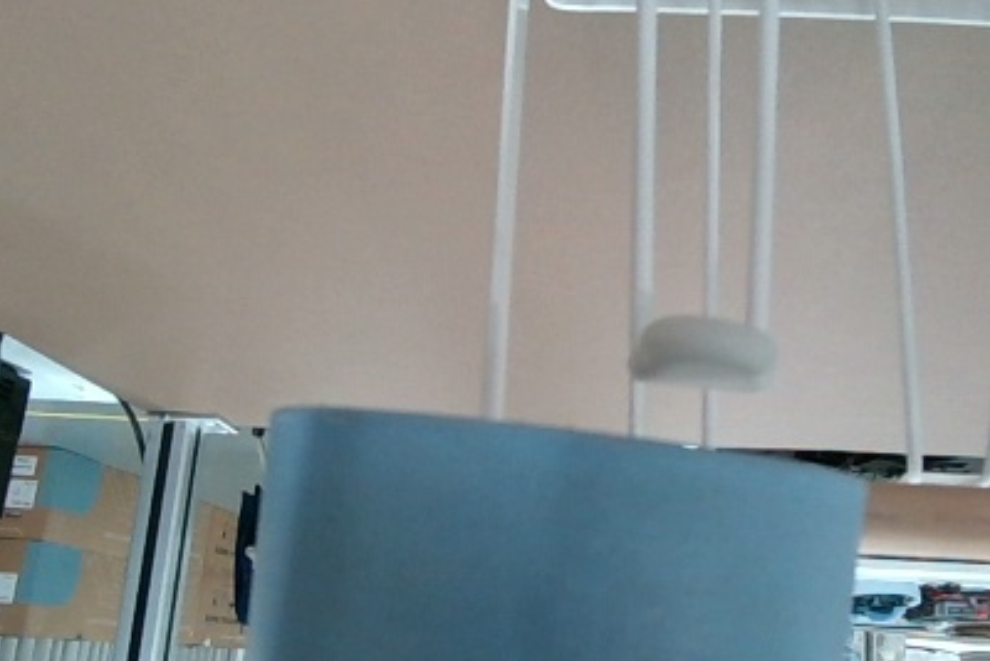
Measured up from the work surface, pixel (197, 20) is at 0 mm.
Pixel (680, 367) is 159 mm above the work surface.
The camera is 204 mm above the work surface.
